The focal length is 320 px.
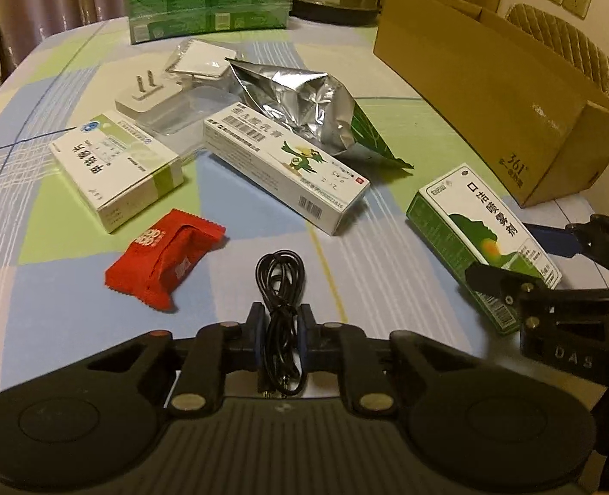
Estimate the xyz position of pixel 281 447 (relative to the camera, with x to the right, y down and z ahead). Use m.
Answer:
(-0.004, 0.036, 0.050)

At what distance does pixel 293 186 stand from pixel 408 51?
0.301 metres

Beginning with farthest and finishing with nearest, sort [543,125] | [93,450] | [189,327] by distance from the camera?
[543,125] > [189,327] > [93,450]

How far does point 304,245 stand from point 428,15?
0.323 m

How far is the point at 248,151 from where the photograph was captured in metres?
0.207

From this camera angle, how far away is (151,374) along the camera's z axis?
0.233ft

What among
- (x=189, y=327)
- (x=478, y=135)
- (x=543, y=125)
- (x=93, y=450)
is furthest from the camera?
(x=478, y=135)

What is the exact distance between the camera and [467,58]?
0.265 meters

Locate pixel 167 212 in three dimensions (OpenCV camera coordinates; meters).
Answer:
(-0.094, -0.024, 0.205)

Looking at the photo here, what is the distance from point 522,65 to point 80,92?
48.3cm

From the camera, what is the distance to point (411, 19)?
0.320m

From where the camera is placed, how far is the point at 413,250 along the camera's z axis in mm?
214

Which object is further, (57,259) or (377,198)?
(377,198)

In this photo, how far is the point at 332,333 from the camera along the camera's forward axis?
0.345 feet

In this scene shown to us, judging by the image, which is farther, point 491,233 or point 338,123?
point 338,123

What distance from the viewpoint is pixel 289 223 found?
21.5 cm

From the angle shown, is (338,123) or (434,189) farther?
(338,123)

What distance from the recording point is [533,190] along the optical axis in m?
0.243

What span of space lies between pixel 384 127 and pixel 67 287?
306mm

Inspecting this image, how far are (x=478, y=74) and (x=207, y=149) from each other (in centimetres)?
27.9

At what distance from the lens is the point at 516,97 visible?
22.8 cm

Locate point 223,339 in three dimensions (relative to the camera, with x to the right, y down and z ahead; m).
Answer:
(-0.025, 0.028, 0.094)

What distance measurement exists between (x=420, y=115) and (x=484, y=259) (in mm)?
224
